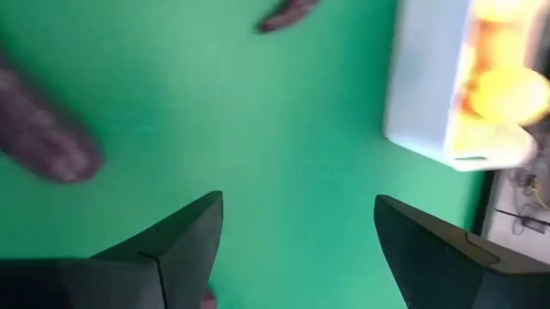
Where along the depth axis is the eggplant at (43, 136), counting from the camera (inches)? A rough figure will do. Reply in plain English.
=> The eggplant at (43, 136) is at a depth of 6 in.
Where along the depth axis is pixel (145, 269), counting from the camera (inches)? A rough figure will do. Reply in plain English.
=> Pixel (145, 269) is at a depth of 2 in.
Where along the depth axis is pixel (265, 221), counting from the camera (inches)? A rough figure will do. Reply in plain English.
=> Pixel (265, 221) is at a depth of 11 in.
